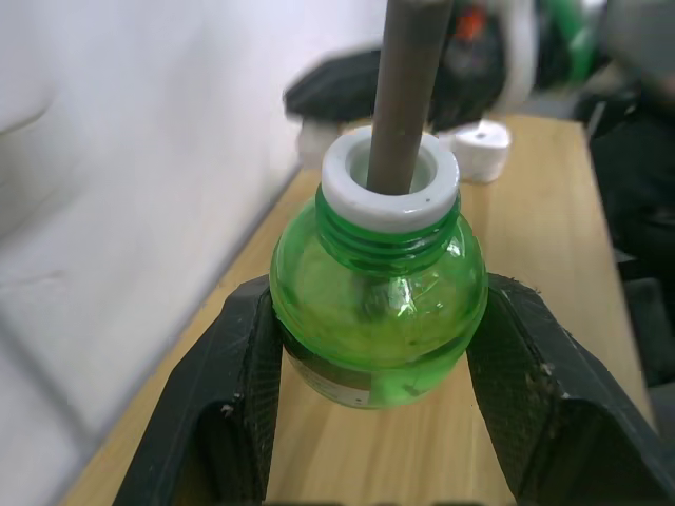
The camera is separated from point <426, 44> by 52 millimetres.
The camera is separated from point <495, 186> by 391 millimetres.
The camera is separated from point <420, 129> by 59 millimetres.
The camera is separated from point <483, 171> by 396 millimetres.
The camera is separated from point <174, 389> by 61 millimetres.
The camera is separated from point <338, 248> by 65 millimetres.
